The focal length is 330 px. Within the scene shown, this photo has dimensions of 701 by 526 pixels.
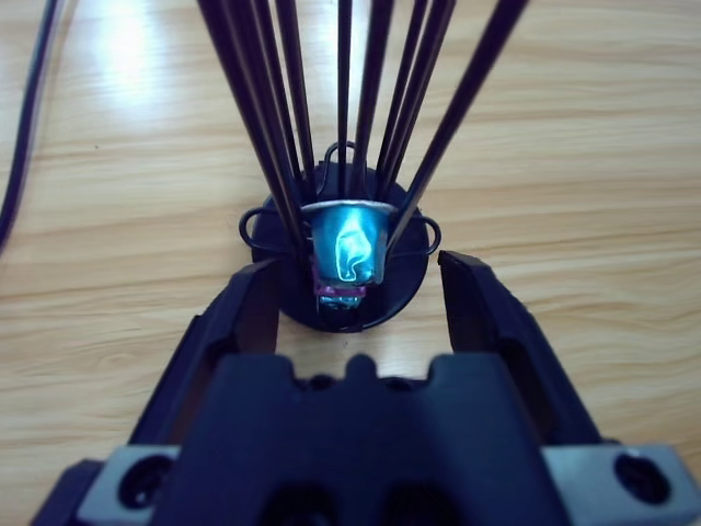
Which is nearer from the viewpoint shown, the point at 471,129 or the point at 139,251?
the point at 139,251

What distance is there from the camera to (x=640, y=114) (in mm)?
256

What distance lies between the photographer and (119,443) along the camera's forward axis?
175 mm

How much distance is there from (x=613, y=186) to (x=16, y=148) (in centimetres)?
41.5

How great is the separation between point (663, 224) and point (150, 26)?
407 millimetres

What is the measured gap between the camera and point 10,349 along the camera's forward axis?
181mm

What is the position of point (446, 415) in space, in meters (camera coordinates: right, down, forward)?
(0.014, 0.022, 0.053)

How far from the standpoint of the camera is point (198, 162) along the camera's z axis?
215 millimetres

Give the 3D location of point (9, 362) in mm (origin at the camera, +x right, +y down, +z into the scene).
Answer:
(-201, 48, 179)

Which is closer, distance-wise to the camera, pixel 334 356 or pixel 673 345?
pixel 334 356

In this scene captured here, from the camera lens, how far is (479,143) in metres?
0.24

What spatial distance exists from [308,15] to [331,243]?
0.24 meters

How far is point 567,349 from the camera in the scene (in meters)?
0.21

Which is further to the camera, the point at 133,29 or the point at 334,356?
the point at 133,29

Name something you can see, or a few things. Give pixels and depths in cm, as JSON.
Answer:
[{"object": "blue capsule", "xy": [347, 248], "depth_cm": 10.3}]

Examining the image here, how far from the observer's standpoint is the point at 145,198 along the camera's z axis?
0.21 meters

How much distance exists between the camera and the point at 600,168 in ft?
0.79

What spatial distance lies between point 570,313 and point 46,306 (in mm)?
325
